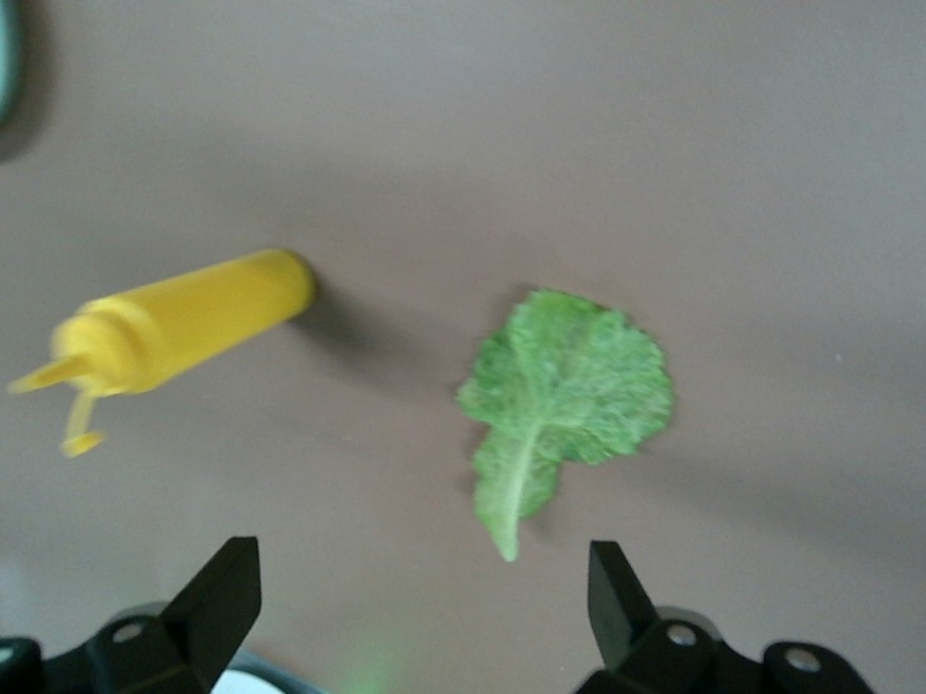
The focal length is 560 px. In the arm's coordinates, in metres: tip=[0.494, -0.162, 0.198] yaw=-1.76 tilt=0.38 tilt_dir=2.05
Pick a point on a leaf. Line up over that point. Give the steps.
Leaf: at (570, 383)
Going straight down, the gripper lands at: (534, 355)
Gap right in the picture ~ 0.021 m
Gap up in the picture ~ -0.016 m
Picture right, in the arm's axes = (cos(yaw), sin(yaw)) = (cos(-1.76), sin(-1.76)) = (-0.188, -0.982)
Picture up, in the arm's axes = (-sin(yaw), cos(yaw)) = (0.982, -0.188)
Move = gap right * picture right + gap up * picture up = 0.021 * (-0.188, -0.982) + (-0.016) * (0.982, -0.188) = (-0.020, -0.018) m
New position = tip + move = (0.494, -0.162) + (-0.020, -0.018) = (0.474, -0.180) m
Length of the move = sqrt((-0.020)**2 + (-0.018)**2) = 0.027 m
Already lined up (within 0.02 m)? 0.027 >= 0.02, so no
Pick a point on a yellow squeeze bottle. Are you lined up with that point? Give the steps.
Yellow squeeze bottle: at (130, 340)
Going straight down, the gripper lands at: (534, 355)
Gap right in the picture ~ -0.160 m
Gap up in the picture ~ 0.032 m
Picture right, in the arm's axes = (cos(yaw), sin(yaw)) = (cos(-1.76), sin(-1.76)) = (-0.188, -0.982)
Picture up, in the arm's axes = (-sin(yaw), cos(yaw)) = (0.982, -0.188)
Move = gap right * picture right + gap up * picture up = -0.160 * (-0.188, -0.982) + 0.032 * (0.982, -0.188) = (0.062, 0.151) m
New position = tip + move = (0.494, -0.162) + (0.062, 0.151) = (0.556, -0.011) m
Length of the move = sqrt(0.062**2 + 0.151**2) = 0.163 m
Lined up (within 0.02 m)? 0.163 >= 0.02, so no
